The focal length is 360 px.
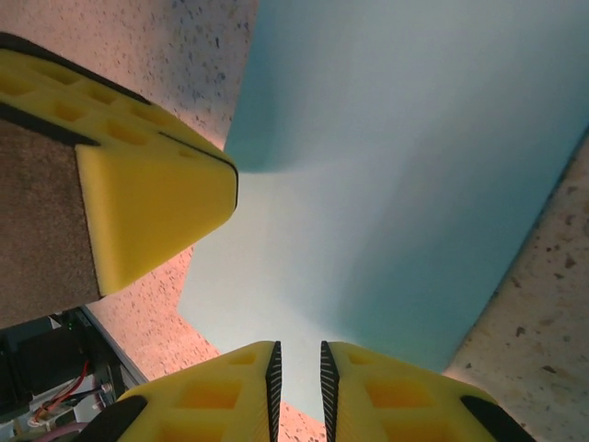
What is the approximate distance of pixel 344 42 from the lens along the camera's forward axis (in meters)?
0.093

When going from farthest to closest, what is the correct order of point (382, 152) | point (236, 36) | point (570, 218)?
1. point (236, 36)
2. point (382, 152)
3. point (570, 218)

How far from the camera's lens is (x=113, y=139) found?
0.073 meters

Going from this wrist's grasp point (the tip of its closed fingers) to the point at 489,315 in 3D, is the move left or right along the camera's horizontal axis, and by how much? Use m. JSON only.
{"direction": "right", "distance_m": 0.043}

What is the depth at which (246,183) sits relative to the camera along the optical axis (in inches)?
5.41

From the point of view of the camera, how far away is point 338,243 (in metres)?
0.111

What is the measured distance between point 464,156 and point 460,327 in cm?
4.2

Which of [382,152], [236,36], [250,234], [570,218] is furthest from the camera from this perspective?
[250,234]

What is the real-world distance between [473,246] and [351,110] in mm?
46

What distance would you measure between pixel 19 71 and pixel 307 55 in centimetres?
7.0

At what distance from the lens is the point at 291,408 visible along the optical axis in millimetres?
151

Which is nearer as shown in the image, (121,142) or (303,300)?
(121,142)

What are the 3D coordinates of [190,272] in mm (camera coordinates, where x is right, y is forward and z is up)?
(-56, 192, -25)

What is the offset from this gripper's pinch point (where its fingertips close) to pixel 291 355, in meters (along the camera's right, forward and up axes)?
(-0.003, 0.050, -0.017)

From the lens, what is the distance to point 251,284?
0.151 metres

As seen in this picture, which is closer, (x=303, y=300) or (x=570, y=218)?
(x=570, y=218)

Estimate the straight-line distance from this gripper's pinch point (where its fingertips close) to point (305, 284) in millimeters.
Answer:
36

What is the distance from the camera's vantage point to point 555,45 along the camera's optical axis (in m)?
0.063

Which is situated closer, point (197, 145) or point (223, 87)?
point (197, 145)

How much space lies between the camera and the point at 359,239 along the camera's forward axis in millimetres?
104

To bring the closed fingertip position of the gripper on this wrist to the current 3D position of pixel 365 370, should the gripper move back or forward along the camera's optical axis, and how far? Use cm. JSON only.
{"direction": "back", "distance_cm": 2.1}

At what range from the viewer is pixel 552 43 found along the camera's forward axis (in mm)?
63

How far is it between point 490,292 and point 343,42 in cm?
7.1

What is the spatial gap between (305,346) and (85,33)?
23.0 centimetres

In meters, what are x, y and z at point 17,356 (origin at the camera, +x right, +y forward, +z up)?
(-0.290, 0.371, -0.137)

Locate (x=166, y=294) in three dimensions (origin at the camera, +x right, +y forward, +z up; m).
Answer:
(-0.081, 0.224, -0.043)
